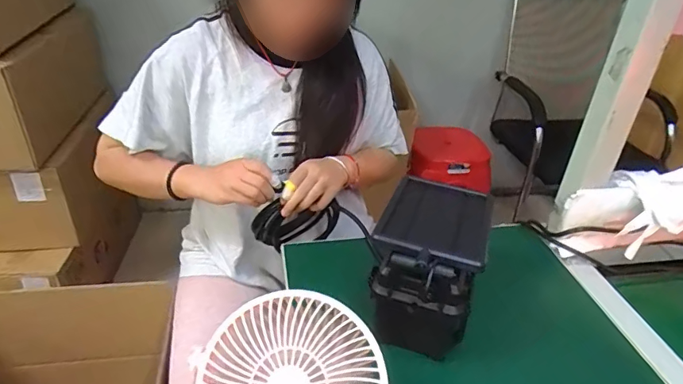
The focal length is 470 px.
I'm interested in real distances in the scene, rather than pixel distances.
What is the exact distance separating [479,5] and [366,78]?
3.450 feet

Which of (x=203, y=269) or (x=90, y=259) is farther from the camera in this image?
(x=90, y=259)

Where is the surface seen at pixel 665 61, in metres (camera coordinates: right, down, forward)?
(1.242, -0.501, 1.790)

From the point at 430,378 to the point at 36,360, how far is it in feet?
3.056

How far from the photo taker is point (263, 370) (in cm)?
36.9

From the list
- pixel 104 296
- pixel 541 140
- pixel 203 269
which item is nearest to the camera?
pixel 203 269

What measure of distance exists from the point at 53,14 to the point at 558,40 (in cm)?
168.6

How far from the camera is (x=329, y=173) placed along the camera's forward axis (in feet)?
2.412

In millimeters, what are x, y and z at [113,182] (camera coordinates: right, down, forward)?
(-381, -15, 779)

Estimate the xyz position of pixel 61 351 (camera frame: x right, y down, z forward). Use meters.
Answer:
(-0.612, 0.350, 1.020)

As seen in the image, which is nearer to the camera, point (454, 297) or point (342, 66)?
point (454, 297)

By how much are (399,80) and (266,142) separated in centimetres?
64.3

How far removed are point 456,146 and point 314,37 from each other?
101.4 cm

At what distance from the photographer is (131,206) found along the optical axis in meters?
1.607

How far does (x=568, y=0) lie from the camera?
1674 mm

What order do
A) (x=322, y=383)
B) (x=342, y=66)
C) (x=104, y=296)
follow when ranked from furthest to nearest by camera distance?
1. (x=104, y=296)
2. (x=342, y=66)
3. (x=322, y=383)

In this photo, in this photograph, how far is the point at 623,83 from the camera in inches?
22.40

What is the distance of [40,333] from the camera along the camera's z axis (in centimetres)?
98.8

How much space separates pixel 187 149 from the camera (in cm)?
80.9

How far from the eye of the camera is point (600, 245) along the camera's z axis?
689mm

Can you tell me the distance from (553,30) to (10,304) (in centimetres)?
184.0

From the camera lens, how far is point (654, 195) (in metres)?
0.635

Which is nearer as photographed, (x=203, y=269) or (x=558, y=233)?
(x=558, y=233)
